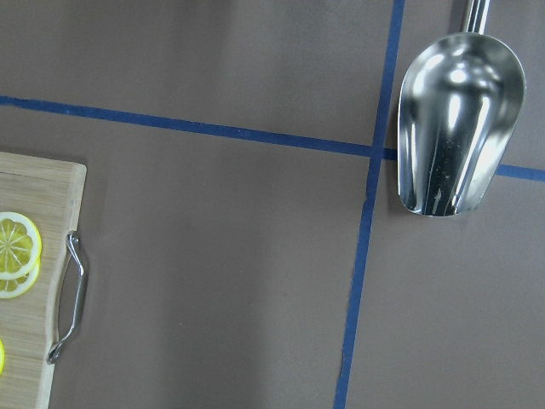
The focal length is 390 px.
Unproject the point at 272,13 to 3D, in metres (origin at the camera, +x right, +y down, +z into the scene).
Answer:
(-0.001, -0.171, 0.355)

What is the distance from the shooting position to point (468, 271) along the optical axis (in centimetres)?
34.0

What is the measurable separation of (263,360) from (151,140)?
220mm

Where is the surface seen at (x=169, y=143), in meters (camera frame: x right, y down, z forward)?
(-0.093, -0.054, 0.355)

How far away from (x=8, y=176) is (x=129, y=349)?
0.611 feet

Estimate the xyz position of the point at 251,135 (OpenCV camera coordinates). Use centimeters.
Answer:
(-2.0, -6.0, 35.2)

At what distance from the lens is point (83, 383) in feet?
1.151

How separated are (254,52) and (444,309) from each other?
281mm

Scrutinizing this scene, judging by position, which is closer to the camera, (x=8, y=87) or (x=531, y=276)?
(x=531, y=276)

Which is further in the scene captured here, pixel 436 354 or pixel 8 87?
pixel 8 87

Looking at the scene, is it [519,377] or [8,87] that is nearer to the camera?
[519,377]

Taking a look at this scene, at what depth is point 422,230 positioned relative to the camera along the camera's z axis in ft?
1.126

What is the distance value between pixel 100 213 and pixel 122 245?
0.035 meters

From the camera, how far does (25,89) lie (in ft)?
1.189

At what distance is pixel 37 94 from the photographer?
0.362 metres

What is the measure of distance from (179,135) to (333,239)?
166 millimetres

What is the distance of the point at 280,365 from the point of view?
0.345m

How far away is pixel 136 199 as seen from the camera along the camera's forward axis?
13.96 inches

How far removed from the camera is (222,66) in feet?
1.165

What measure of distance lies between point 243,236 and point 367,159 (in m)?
0.128

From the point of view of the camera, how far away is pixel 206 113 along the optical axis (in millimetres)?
354
